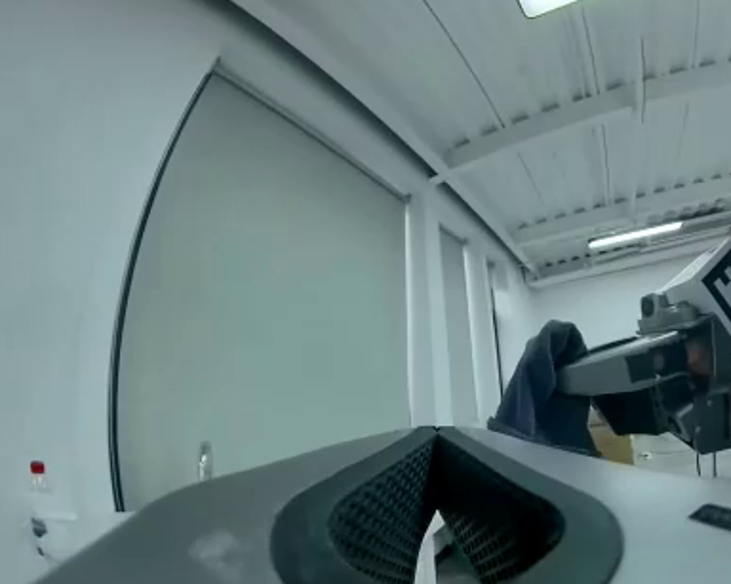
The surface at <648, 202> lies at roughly 1.81 meters from the camera.
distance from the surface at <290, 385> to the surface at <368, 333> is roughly 0.58 meters
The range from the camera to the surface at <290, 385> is 1.24 meters.
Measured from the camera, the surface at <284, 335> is 1.31 meters away.
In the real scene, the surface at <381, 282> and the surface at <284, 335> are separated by 0.79 meters, point to point.
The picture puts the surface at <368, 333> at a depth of 1.69 meters.
